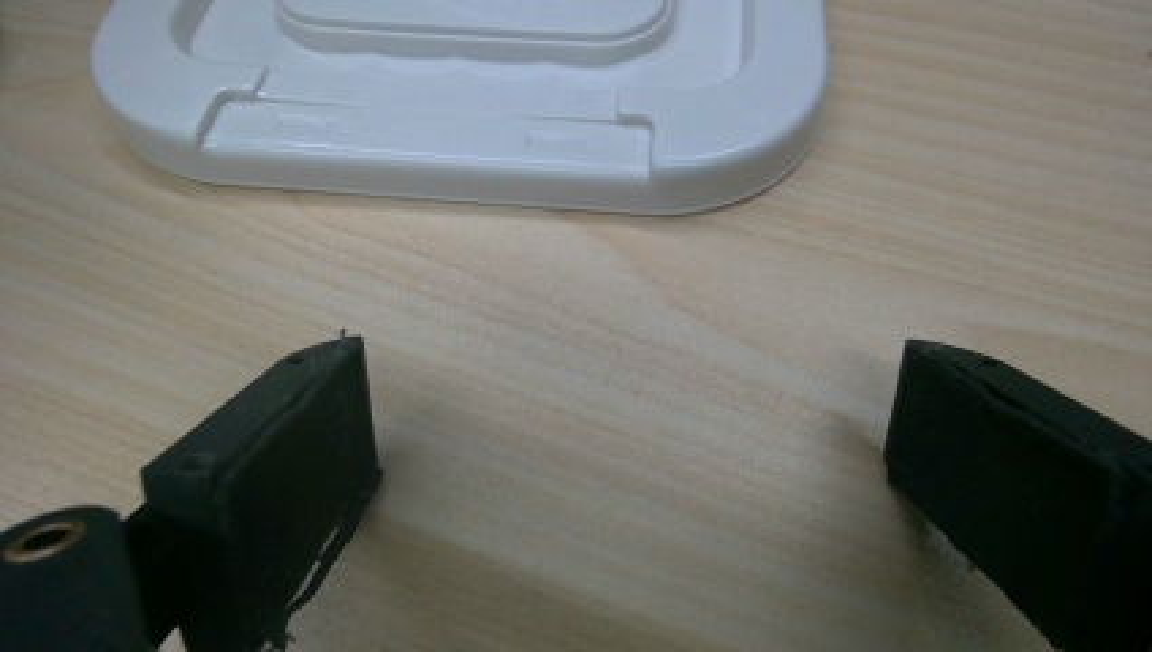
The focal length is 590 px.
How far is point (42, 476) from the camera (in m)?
0.100
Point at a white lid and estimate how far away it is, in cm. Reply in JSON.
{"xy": [601, 104], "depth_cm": 13.1}
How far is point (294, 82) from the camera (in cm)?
13.0
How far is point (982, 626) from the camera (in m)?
0.088
